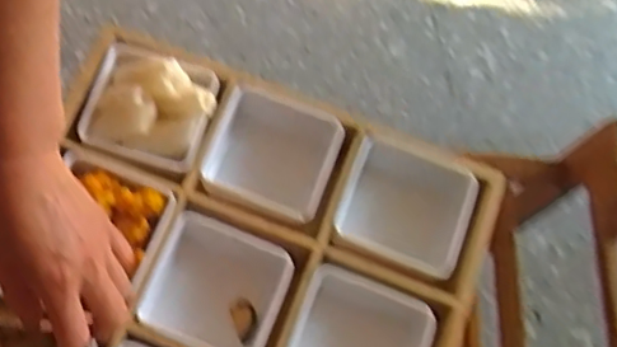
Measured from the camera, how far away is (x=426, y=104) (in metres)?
1.357

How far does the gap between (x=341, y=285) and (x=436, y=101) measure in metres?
0.874

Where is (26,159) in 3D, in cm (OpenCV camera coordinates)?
(-15.8, -0.9, 38.9)

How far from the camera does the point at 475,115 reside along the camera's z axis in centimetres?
136.8

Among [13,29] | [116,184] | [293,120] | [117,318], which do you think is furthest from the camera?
[293,120]

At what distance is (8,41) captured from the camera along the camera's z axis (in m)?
0.371

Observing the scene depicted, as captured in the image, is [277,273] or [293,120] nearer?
[277,273]

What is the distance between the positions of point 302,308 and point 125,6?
0.976m

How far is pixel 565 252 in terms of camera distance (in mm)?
1295

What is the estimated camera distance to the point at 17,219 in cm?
38.9

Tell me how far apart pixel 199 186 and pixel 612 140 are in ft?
1.012

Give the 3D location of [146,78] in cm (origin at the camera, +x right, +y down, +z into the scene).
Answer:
(-12.4, -7.3, 54.6)

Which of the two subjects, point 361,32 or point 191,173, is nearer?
point 191,173

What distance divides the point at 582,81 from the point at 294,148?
945 mm

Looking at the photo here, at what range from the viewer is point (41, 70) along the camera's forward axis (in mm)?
383

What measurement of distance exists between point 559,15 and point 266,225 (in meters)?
1.136

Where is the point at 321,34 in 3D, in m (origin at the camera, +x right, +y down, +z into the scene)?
(0.018, -0.255, 1.386)

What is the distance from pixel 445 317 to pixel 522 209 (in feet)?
0.588

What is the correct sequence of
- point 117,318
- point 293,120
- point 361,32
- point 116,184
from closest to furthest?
point 117,318 < point 116,184 < point 293,120 < point 361,32

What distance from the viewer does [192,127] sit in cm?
54.5

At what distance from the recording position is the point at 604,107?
1.433 metres

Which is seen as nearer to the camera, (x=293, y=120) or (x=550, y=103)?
(x=293, y=120)

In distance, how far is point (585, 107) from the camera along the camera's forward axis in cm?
142.0
